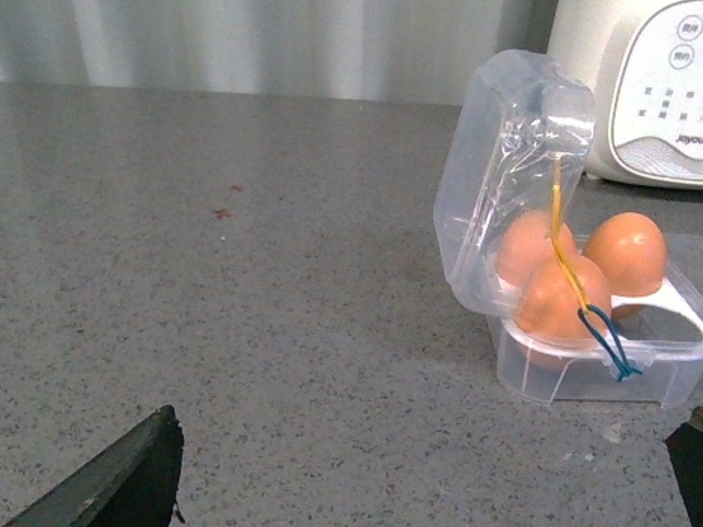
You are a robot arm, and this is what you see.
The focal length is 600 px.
Question: Range to point (116, 51) (mm)?
Answer: approximately 737 mm

Question: How far is point (530, 482) from where the picture was taken (mm)?
Answer: approximately 222 mm

Question: How far back is point (339, 213) relative to point (235, 341), as seen by the camera (mm)?
Answer: approximately 144 mm

Question: Could you check if point (402, 62) is closer to the camera than 1000 mm? (Y/N)
Answer: Y

Question: How far is point (339, 213) to point (116, 51) (mm)?
Answer: approximately 450 mm

Question: Need the farther of point (130, 187) and point (508, 33) from the camera.
Answer: point (508, 33)

Question: Work out how far point (402, 62) is from point (235, 341). (Unit: mm)
Answer: approximately 513 mm

Question: Give the 3D distance separating point (130, 187) and point (508, 33). (Unit: mm)
Answer: approximately 460 mm

